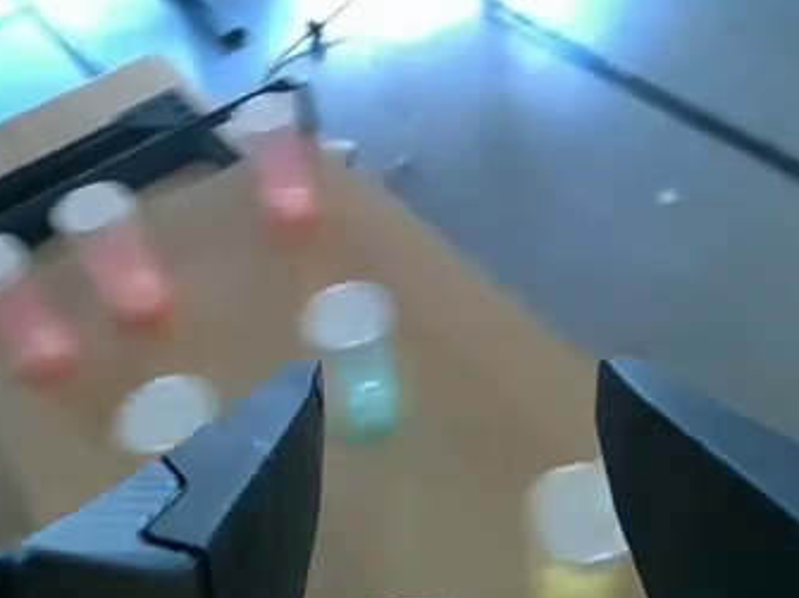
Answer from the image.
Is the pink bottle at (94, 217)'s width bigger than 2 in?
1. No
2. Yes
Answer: 1.
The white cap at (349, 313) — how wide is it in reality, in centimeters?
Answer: 3.0 cm
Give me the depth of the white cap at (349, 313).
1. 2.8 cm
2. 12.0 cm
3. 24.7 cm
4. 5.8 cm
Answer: 3.
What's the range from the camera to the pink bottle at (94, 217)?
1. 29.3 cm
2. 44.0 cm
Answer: 1.
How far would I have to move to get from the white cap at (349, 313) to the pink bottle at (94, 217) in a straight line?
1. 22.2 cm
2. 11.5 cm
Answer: 2.
